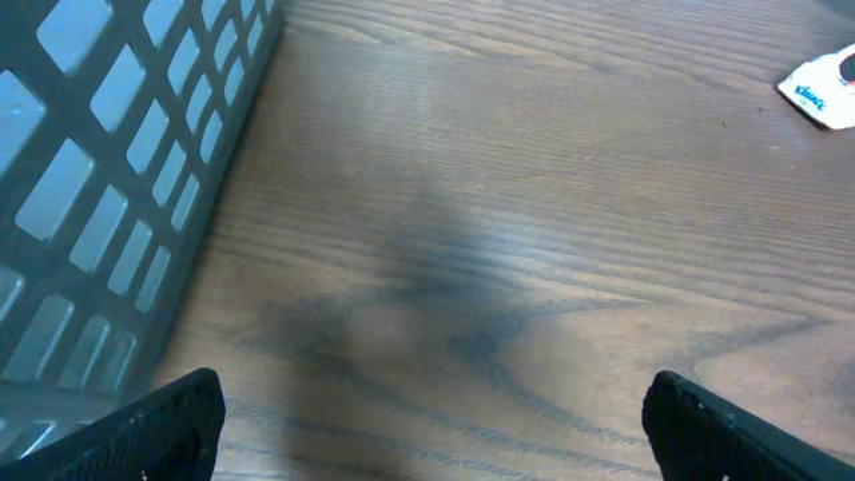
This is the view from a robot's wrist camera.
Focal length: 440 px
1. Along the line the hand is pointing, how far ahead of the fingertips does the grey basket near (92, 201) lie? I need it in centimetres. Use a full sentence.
Along the gripper's pointing direction, the grey basket near (92, 201) lies ahead of the fingertips by 5.7 cm.
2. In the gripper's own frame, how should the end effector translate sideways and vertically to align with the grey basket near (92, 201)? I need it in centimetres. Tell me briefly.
Go 10.6 cm to the left and 2.4 cm up.
